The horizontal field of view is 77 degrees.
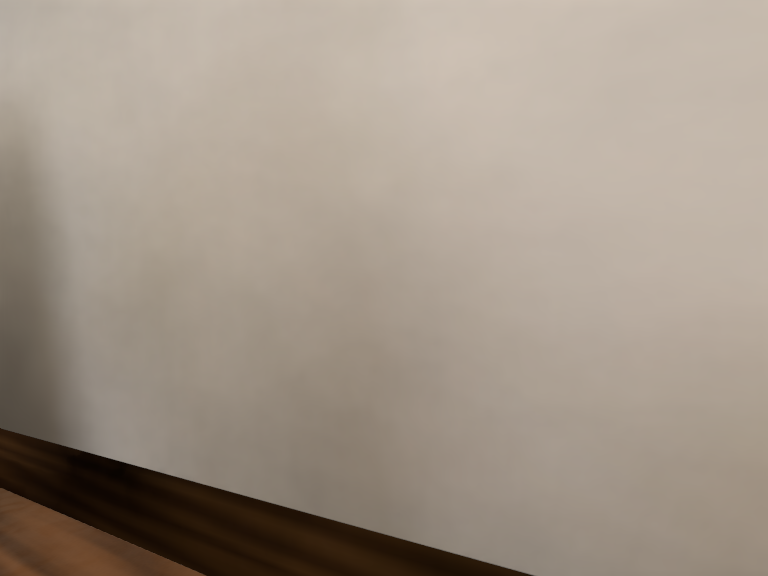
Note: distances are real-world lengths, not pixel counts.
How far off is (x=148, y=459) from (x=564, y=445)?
1.419 feet

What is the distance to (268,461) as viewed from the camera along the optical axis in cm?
41.6

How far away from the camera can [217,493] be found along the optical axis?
2.022 ft

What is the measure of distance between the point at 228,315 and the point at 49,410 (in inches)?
14.86

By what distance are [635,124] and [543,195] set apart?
0.06 metres

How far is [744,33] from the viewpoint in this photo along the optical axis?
0.731 ft

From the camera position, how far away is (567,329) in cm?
27.6

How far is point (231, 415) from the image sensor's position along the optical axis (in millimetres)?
436

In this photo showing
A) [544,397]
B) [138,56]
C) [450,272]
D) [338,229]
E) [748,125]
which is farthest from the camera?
[138,56]

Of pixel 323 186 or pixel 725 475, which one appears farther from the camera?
pixel 323 186

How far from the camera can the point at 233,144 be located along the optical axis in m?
0.40

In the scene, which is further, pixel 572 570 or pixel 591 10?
pixel 572 570

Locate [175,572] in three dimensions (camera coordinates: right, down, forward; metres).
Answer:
(-0.165, 0.225, 0.383)

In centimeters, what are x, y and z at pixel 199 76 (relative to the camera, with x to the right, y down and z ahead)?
(-15.9, -18.3, 41.7)

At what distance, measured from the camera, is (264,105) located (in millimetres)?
381

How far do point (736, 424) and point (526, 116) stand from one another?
193 mm

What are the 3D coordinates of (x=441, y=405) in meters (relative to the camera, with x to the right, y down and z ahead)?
(0.038, 0.078, 0.323)

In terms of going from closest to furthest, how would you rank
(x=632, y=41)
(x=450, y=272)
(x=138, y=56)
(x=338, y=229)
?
1. (x=632, y=41)
2. (x=450, y=272)
3. (x=338, y=229)
4. (x=138, y=56)

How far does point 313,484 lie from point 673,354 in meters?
0.28

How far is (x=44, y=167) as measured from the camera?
22.52 inches

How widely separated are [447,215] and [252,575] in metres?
0.53

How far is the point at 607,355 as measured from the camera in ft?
0.87

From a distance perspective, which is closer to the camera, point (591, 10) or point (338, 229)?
point (591, 10)
